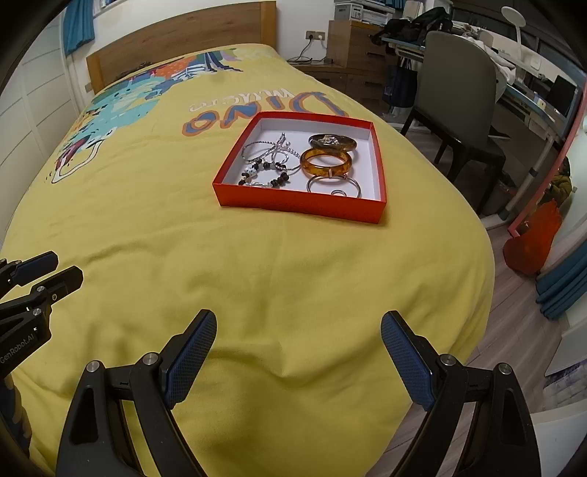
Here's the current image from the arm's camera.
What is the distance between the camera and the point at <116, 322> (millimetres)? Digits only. 171
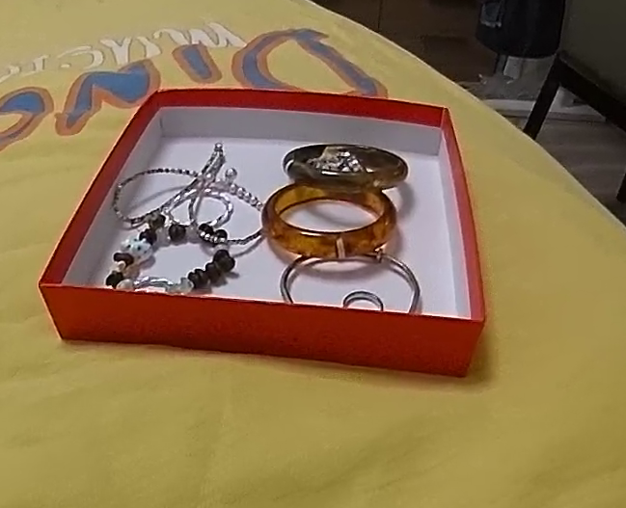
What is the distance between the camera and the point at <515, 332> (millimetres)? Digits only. 290
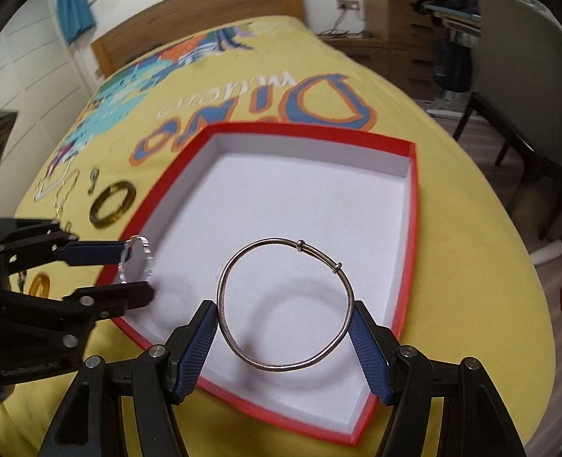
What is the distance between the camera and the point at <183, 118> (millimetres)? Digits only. 341
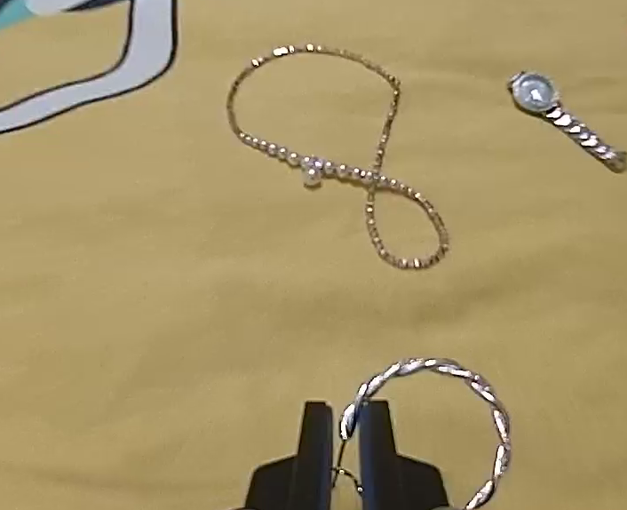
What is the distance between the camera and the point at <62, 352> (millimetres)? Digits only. 200
